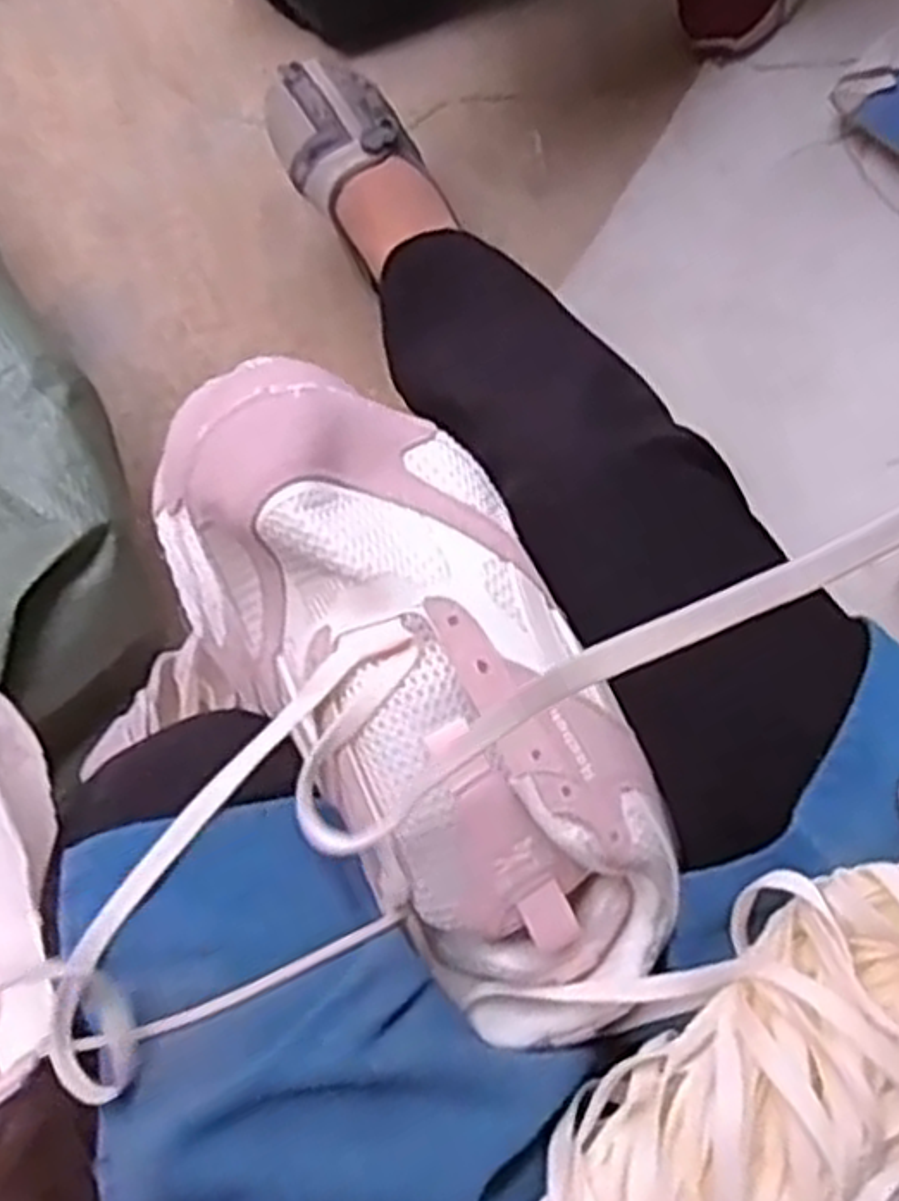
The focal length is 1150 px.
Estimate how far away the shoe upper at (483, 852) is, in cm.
39.9
